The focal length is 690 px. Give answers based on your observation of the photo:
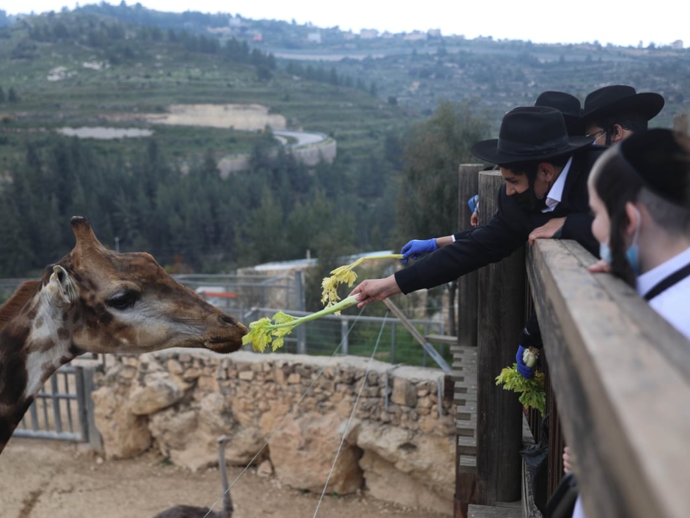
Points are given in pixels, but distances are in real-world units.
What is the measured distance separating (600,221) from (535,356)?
4.71 feet

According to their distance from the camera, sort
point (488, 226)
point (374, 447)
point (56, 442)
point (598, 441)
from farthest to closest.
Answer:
point (56, 442) > point (374, 447) > point (488, 226) > point (598, 441)

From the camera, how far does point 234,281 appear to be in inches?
840

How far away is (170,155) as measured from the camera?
201ft

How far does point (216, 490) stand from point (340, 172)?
2006 inches

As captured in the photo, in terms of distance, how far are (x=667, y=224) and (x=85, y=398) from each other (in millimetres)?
10078

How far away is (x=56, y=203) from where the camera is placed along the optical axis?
141ft

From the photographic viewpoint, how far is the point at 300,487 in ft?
30.2

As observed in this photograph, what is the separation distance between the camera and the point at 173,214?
44.1m

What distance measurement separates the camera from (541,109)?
2514 millimetres

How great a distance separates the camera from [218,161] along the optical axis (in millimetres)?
58435

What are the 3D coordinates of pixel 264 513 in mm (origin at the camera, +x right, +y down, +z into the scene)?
(-1036, 3256, 8779)

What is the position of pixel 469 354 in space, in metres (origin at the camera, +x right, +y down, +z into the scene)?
(0.93, 0.71, 5.16)

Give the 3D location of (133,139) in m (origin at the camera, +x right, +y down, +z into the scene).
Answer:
(-19.64, -11.14, 63.62)

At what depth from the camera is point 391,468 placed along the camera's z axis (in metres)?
8.86

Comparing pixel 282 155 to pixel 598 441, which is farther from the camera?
pixel 282 155

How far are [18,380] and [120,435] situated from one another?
7.30 m

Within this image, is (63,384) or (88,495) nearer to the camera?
(88,495)

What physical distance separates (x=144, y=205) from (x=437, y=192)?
3353cm

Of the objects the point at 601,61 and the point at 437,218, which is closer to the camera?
the point at 437,218

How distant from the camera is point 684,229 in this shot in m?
1.40

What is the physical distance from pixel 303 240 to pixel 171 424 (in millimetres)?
28167

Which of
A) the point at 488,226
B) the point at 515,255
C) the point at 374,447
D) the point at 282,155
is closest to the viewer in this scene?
the point at 488,226
